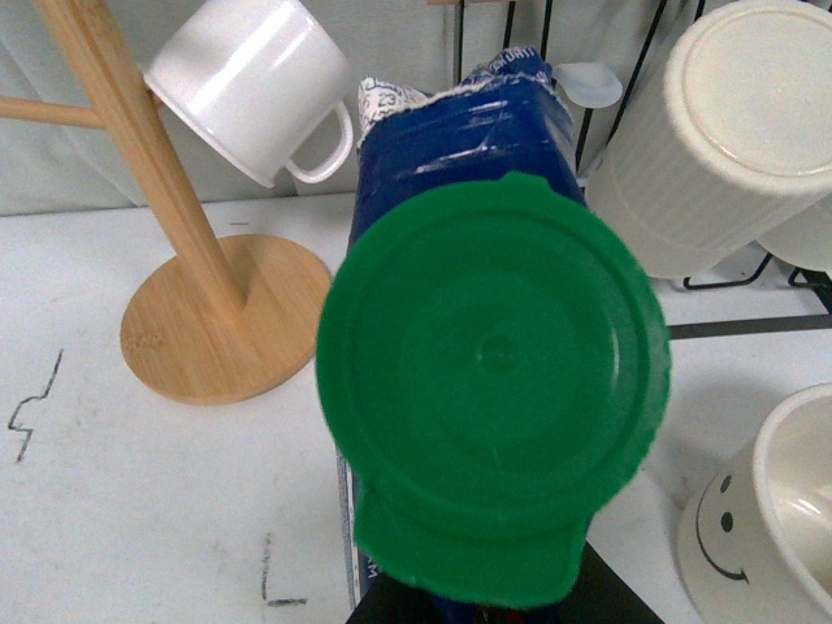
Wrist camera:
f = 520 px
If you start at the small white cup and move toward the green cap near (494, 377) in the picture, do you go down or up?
Down
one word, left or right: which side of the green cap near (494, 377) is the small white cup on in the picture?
Left
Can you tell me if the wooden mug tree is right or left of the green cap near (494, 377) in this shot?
Left
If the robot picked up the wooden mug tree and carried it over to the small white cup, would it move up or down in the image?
Up
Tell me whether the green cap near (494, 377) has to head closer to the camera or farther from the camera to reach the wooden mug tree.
Farther
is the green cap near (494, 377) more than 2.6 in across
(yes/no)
No
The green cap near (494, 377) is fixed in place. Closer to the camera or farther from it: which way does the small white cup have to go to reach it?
Closer
